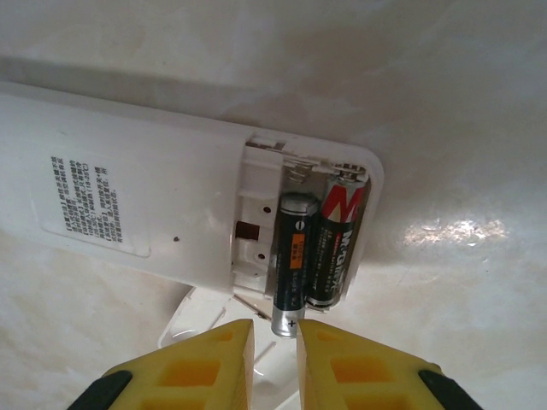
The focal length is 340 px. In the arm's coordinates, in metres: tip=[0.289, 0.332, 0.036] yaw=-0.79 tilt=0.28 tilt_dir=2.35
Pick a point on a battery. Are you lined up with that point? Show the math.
Battery: pixel (299, 207)
Where the gripper would land: (284, 311)
Error right in the image ≈ 0.003 m
Error up in the image ≈ 0.034 m
Image right, in the arm's axes = (cos(yaw), sin(yaw)) = (cos(-0.79), sin(-0.79)) = (0.704, -0.710)
Image up, in the arm's axes = (-sin(yaw), cos(yaw)) = (0.710, 0.704)
Move = error right * image right + error up * image up = 0.003 * (0.704, -0.710) + 0.034 * (0.710, 0.704) = (0.026, 0.022) m
Target = tip + move = (0.289, 0.332) + (0.026, 0.022) = (0.315, 0.354) m
Distance to move = sqrt(0.026^2 + 0.022^2) = 0.034 m
Lined up (within 0.02 m)? 0.034 >= 0.02, so no
